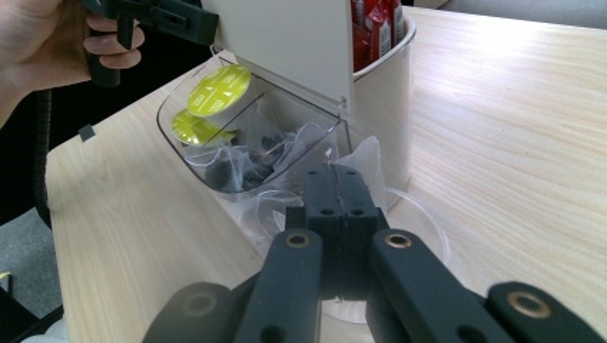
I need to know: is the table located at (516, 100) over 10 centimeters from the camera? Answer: yes
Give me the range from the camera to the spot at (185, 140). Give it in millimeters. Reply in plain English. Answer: From where the picture was taken, the spot at (185, 140) is about 234 millimeters away.
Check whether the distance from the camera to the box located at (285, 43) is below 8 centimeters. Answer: no
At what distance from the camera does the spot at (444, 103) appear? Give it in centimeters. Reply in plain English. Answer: The distance between the lens and the spot at (444, 103) is 32.8 centimeters.
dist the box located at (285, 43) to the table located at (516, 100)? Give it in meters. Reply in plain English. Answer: distance from the box located at (285, 43) to the table located at (516, 100) is roughly 0.258 meters
